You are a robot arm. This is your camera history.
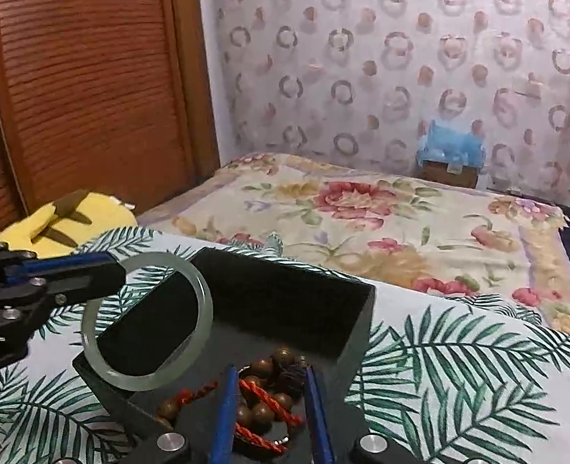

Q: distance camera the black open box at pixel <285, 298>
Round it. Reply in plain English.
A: The distance between the lens and the black open box at pixel <285, 298> is 0.23 metres.
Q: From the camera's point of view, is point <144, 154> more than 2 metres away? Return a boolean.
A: False
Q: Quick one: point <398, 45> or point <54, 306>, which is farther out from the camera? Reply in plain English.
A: Of point <54, 306> and point <398, 45>, the one sitting further away is point <398, 45>.
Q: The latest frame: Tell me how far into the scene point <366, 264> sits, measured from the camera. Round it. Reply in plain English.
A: As far as I can tell, point <366, 264> is 0.80 metres from the camera.
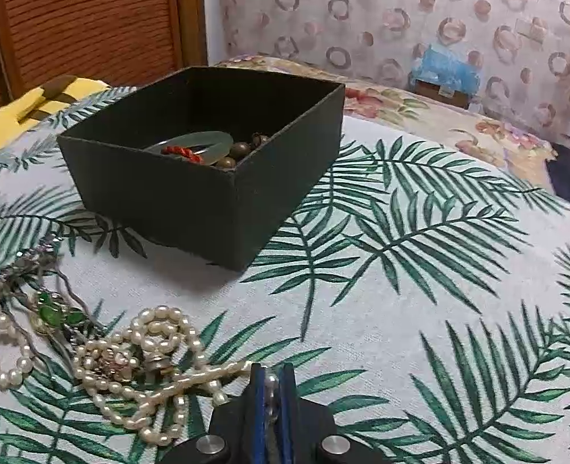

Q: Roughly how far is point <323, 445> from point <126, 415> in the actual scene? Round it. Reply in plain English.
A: As the crow flies, point <323, 445> to point <126, 415> is 0.08 metres.
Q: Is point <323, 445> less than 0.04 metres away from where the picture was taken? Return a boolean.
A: False
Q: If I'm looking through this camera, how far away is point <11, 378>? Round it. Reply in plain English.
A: The distance between the lens and point <11, 378> is 0.12 metres.
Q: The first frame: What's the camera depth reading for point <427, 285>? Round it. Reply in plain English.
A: The camera depth at point <427, 285> is 0.72 metres.
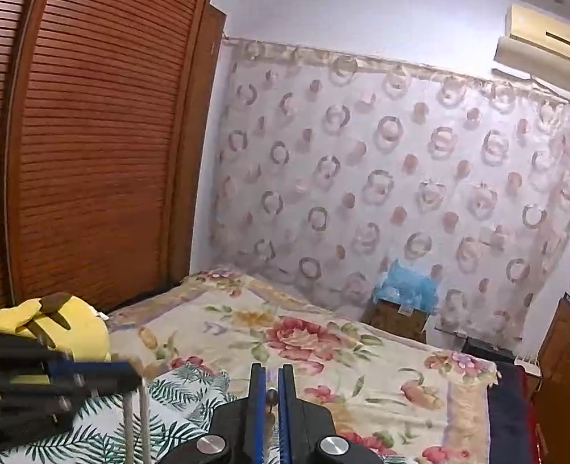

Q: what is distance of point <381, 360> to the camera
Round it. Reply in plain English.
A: In camera coordinates, point <381, 360> has a depth of 1.17 metres.
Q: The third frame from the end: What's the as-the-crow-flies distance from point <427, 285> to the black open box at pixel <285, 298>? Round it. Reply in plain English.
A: The estimated distance from the black open box at pixel <285, 298> to point <427, 285> is 0.59 metres.
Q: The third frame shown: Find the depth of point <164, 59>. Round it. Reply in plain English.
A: The camera is separated from point <164, 59> by 1.15 metres.
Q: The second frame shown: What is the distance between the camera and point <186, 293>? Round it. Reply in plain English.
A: From the lens, point <186, 293> is about 0.16 metres away.
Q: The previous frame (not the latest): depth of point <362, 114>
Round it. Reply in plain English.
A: The distance from the camera to point <362, 114> is 1.06 metres.
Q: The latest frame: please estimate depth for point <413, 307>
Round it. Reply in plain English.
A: The z-distance from the camera to point <413, 307> is 1.84 metres.
